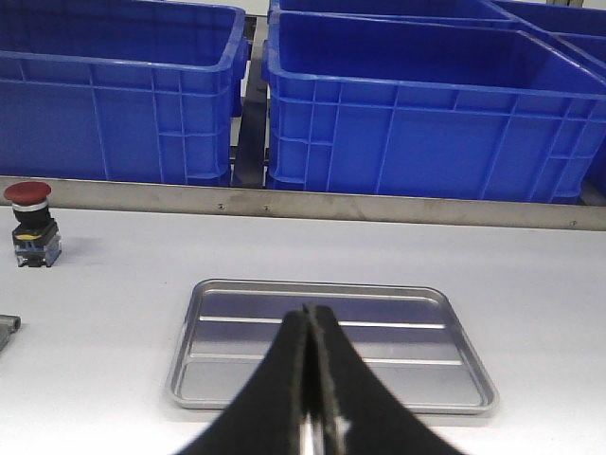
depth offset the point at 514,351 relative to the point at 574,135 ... -6.0 inches
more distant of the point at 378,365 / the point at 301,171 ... The point at 301,171
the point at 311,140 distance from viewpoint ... 21.7 inches
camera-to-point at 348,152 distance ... 22.2 inches
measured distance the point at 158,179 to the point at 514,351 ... 16.9 inches
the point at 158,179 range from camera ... 22.6 inches
